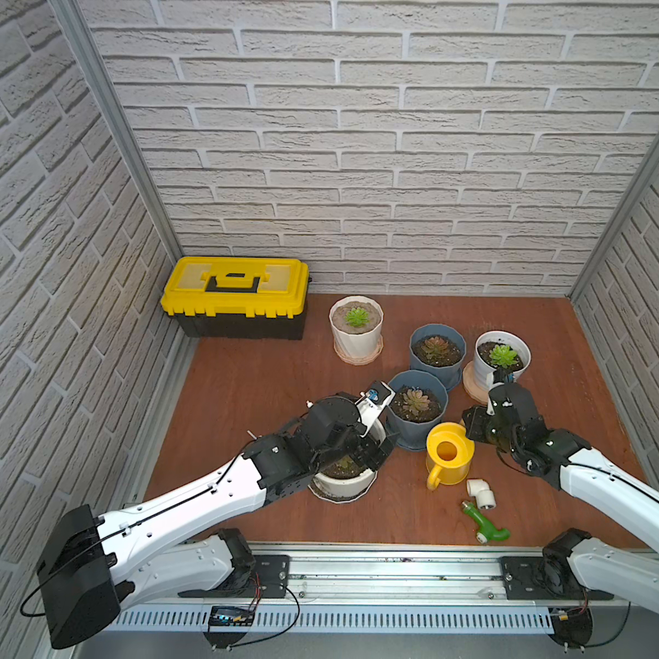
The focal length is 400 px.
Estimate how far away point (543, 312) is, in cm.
120.2
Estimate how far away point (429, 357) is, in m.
0.98
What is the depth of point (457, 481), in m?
0.86
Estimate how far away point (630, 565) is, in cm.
55.5
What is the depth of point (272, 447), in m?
0.56
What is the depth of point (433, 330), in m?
1.00
